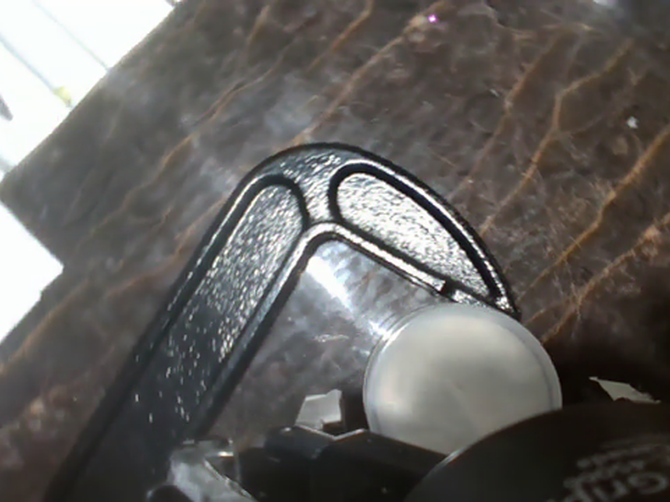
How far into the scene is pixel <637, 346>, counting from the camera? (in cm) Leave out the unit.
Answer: 28.8
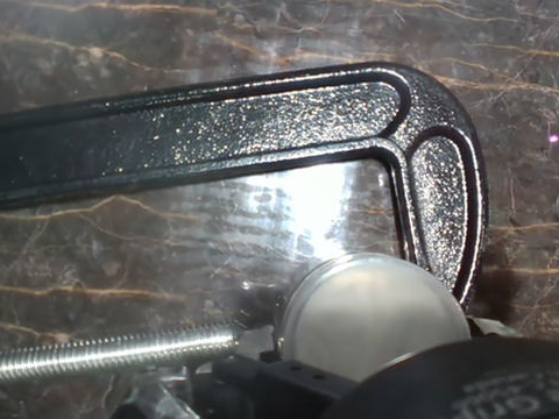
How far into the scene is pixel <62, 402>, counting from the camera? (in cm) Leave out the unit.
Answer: 26.4
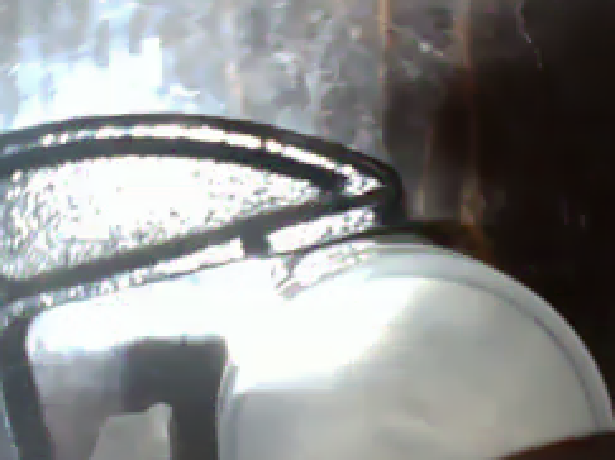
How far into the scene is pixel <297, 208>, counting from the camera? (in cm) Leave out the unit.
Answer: 26.5
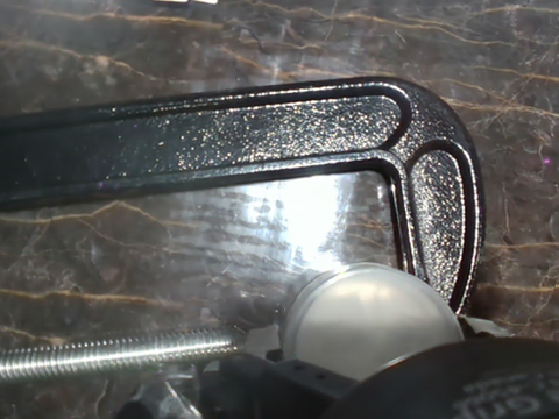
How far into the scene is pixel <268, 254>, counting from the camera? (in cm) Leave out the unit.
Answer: 27.0
